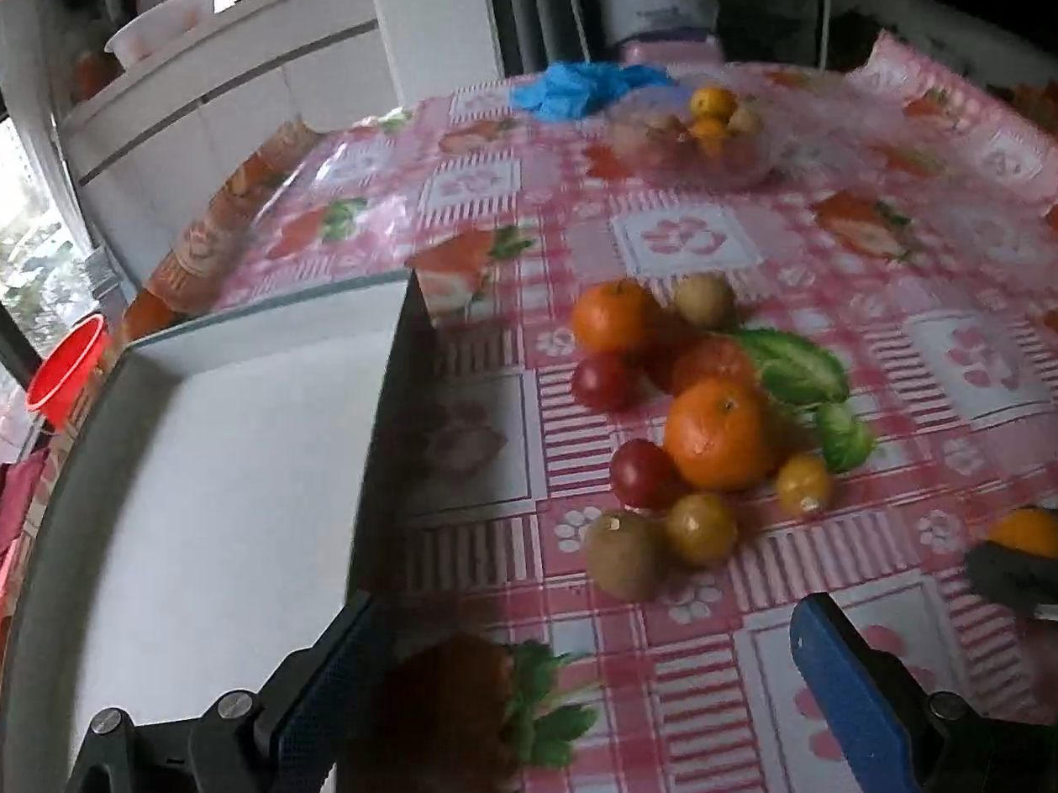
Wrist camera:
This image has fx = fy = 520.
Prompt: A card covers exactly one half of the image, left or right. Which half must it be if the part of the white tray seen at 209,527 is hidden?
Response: left

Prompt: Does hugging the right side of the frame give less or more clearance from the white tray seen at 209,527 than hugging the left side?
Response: more

